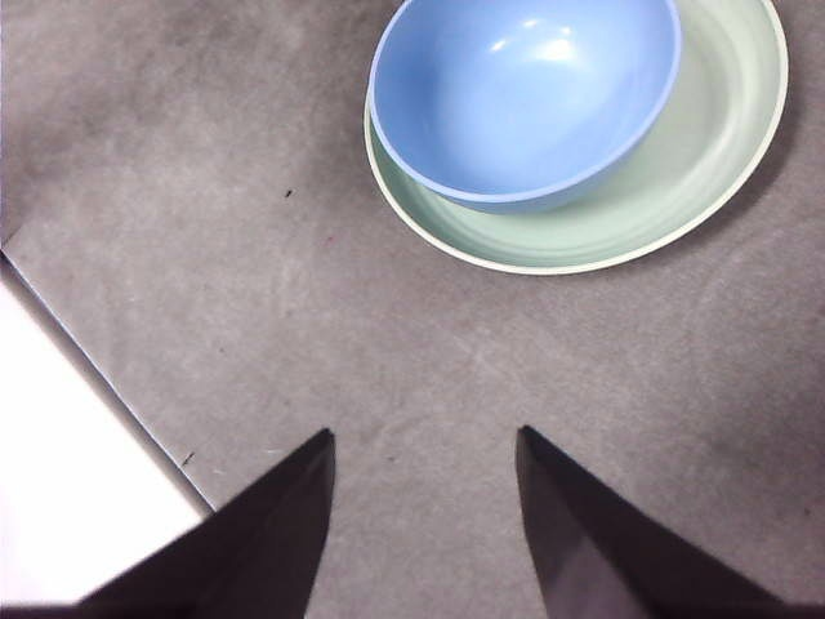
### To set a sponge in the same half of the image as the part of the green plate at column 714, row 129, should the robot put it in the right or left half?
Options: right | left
right

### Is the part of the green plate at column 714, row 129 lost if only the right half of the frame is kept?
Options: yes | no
no

